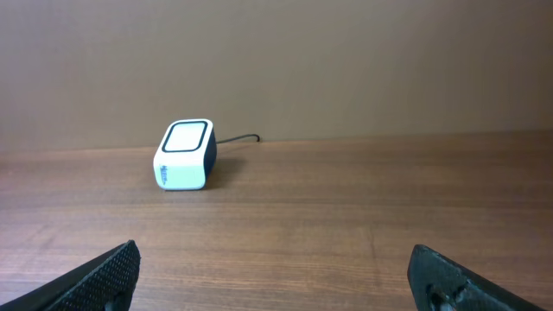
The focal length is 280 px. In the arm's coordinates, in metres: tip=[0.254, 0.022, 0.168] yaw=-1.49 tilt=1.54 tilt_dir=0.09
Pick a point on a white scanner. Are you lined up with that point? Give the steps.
White scanner: at (185, 155)
Spot straight below the gripper: below the image
Offset right in the image ≈ -0.163 m
Offset up in the image ≈ 0.350 m
Image right, in the arm's axes = (cos(yaw), sin(yaw)) = (cos(-1.49), sin(-1.49)) = (0.081, -0.997)
Image up, in the arm's axes = (-sin(yaw), cos(yaw)) = (0.997, 0.081)
Move = offset right × image right + offset up × image up = -0.163 × (0.081, -0.997) + 0.350 × (0.997, 0.081) = (0.336, 0.191) m
Target = tip + move = (0.254, 0.022) + (0.336, 0.191) = (0.590, 0.213) m
Distance to move = √(0.336² + 0.191²) = 0.386 m
Lined up (within 0.02 m)? 0.386 ≥ 0.02, so no
